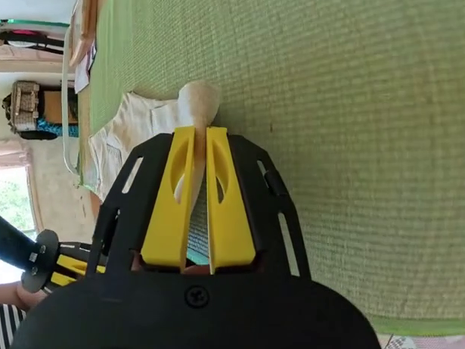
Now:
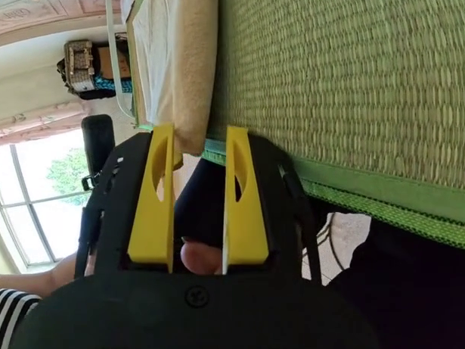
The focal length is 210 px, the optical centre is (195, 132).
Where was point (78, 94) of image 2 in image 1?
[19, 133]
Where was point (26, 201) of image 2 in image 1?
out of view
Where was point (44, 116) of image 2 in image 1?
out of view
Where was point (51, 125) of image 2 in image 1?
out of view
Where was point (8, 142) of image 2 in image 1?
out of view
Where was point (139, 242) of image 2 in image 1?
moved
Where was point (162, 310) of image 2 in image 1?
on the gripper
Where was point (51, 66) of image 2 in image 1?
out of view
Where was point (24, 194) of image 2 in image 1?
out of view
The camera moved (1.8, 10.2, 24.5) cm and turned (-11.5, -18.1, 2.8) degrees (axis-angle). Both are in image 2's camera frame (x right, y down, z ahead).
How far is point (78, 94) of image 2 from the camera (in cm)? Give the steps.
Match in image 1: (19, 133)
Lens distortion: too large to triangulate
Depth by eye ≈ 232.6 cm
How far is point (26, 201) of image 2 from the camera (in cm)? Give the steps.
Match in image 1: out of view, so can't triangulate
Depth by eye ≈ 255.5 cm
